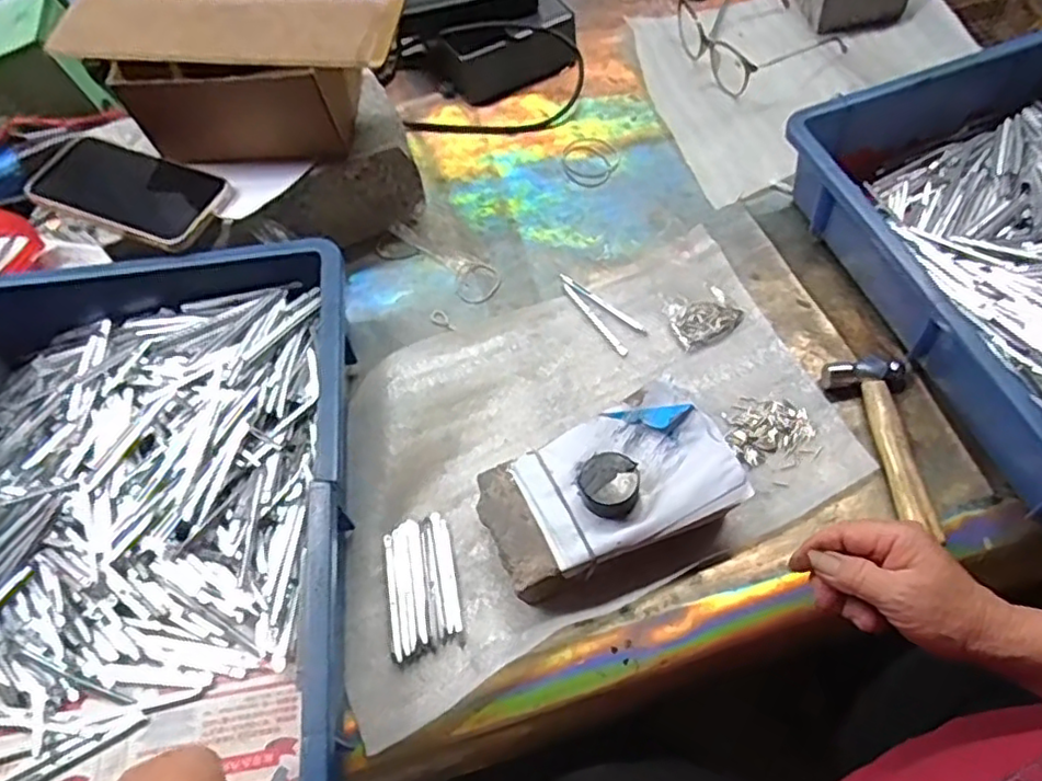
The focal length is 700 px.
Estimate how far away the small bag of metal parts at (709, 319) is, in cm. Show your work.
Opposite edges: (672, 335), (740, 307)
Physical size ~ 6.0 cm
Size in pixels = sqrt((740 - 672)**2 + (335 - 307)**2) = 74 px
Distance from the camera = focal length * physical size / size in pixels = 700 * 6.0 / 74 = 56.8 cm
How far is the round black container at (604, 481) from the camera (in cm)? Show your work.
Opposite edges: (608, 451), (608, 519)
Physical size ~ 4.5 cm
Size in pixels = 519 - 451 = 68 px
Distance from the camera = focal length * physical size / size in pixels = 700 * 4.5 / 68 = 46.3 cm
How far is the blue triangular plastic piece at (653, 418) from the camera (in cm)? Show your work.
Opposite edges: (603, 415), (694, 409)
Physical size ~ 6.4 cm
Size in pixels = sqrt((694 - 603)**2 + (415 - 409)**2) = 91 px
Distance from the camera = focal length * physical size / size in pixels = 700 * 6.4 / 91 = 49.2 cm
